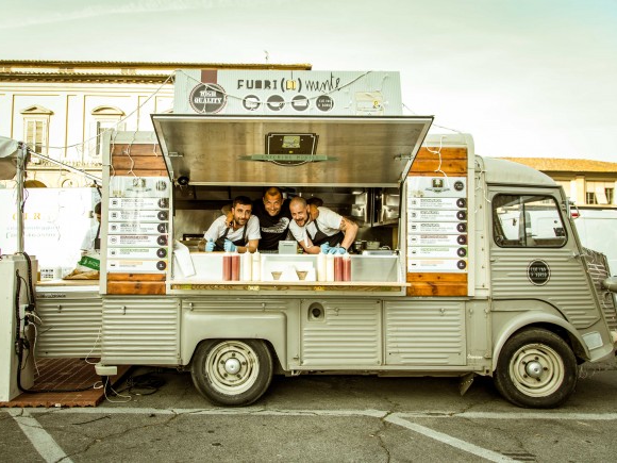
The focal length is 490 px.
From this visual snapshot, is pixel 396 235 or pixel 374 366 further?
pixel 396 235

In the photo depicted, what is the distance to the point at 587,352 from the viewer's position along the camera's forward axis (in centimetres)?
494

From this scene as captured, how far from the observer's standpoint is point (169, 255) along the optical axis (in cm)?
484

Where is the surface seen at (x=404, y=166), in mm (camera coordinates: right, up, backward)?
(978, 660, -4996)

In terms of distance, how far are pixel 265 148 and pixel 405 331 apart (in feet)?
7.48

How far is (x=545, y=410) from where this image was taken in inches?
192

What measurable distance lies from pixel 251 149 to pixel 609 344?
13.5ft

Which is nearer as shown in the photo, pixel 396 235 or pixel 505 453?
pixel 505 453

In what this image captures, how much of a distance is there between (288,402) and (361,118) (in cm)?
292

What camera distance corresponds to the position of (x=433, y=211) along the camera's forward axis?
4.97m

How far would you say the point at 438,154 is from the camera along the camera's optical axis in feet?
16.4

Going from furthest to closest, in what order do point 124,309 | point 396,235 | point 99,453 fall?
point 396,235 → point 124,309 → point 99,453

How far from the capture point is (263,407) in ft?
16.0

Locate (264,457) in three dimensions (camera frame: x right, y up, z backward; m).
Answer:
(-0.34, -1.73, -3.76)

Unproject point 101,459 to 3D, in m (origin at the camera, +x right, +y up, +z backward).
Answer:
(-1.56, -1.72, -3.68)

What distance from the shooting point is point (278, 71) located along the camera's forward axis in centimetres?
441

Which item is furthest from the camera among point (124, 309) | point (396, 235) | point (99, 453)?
point (396, 235)

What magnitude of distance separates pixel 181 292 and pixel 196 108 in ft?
5.77

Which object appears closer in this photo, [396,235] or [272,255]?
[272,255]

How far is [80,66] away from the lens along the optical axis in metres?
31.9

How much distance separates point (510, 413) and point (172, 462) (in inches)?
126

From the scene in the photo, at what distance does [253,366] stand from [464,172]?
114 inches

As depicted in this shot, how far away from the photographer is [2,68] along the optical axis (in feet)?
106
